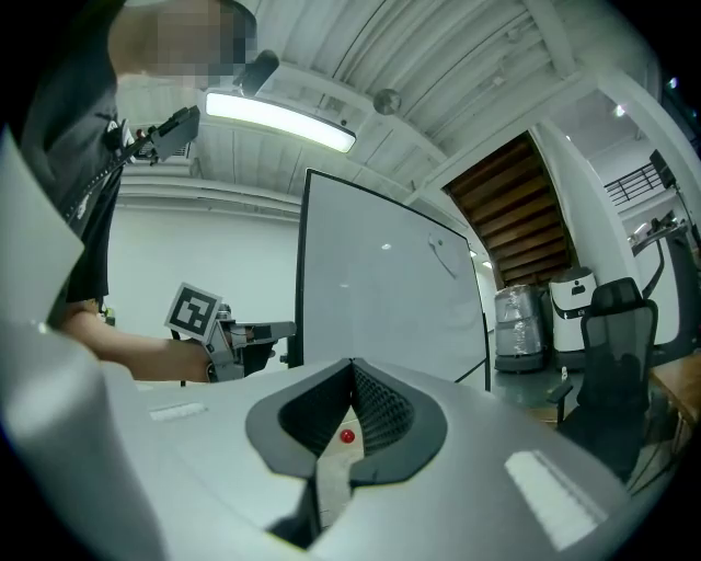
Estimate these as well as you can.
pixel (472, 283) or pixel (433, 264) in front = pixel (433, 264)
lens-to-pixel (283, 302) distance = 1939 mm
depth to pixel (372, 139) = 1425 mm
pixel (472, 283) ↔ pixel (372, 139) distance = 1657 mm
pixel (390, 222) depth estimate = 741 mm
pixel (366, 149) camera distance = 1537 mm
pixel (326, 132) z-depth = 1038 mm
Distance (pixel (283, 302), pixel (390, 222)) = 1675 mm
